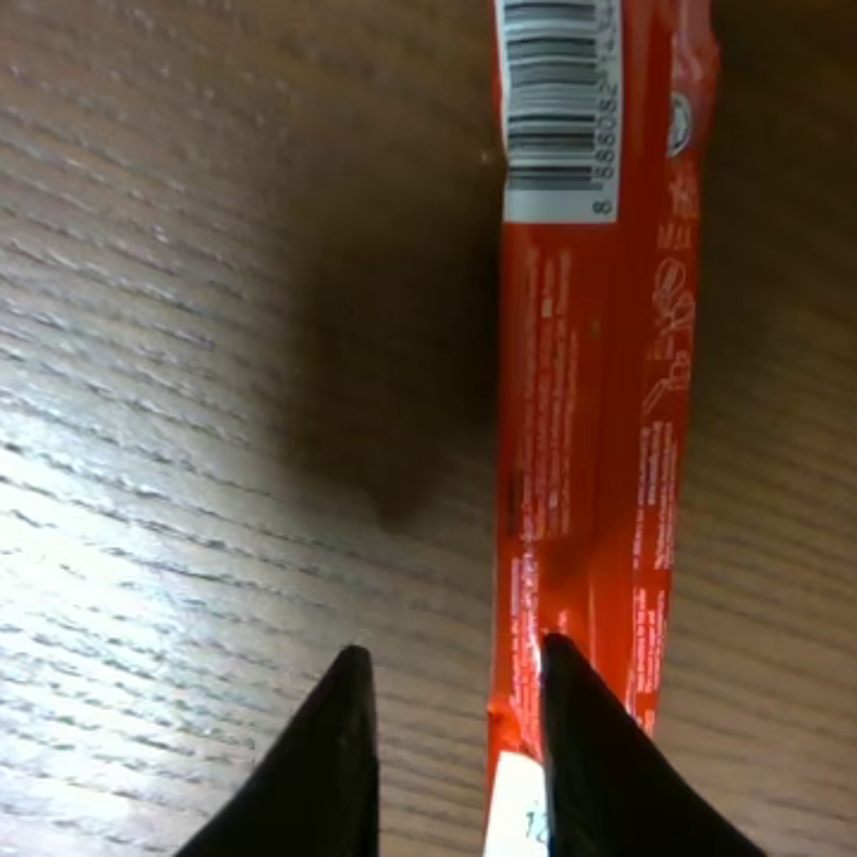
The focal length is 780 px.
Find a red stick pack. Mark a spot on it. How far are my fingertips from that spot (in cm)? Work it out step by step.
Where the fingertips would meet: at (436, 708), depth ≈ 9.5 cm
Red stick pack: at (601, 358), depth ≈ 10.3 cm
Forward = object depth - fingertip depth = 10.3 - 9.5 = 0.8 cm
Right of the fingertips ≈ 2.2 cm
Down from the fingertips ≈ -4.4 cm
Straight-line distance = sqrt(forward^2 + right^2 + down^2) = sqrt(0.8^2 + 2.2^2 + (-4.4)^2) = 5.0 cm
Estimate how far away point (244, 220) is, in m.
0.101
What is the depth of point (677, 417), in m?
0.110
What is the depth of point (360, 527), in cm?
11.6
